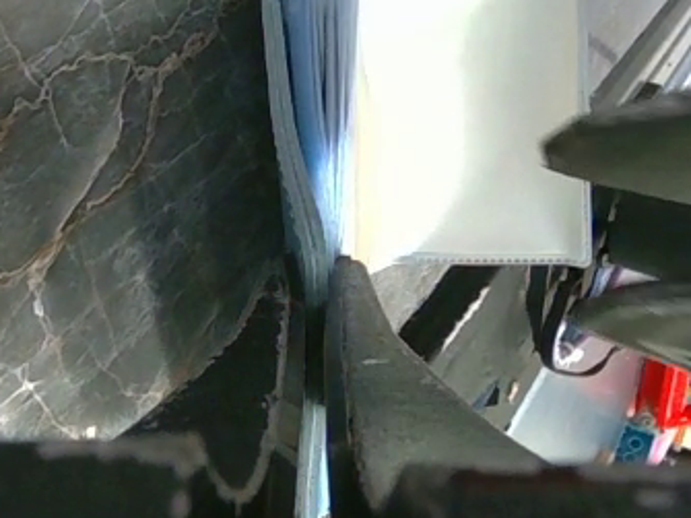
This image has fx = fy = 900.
Input: How far off is the point at <205, 265> from the point at <186, 347> in cm? Leave out the unit.
Output: 2
Input: How far is the point at <246, 228> from me, looking through this camera in cm? Leave out the unit.
Output: 20
Input: If I'm looking through this camera, how far away is the point at <205, 265> in cm? Leave out the unit.
Output: 19
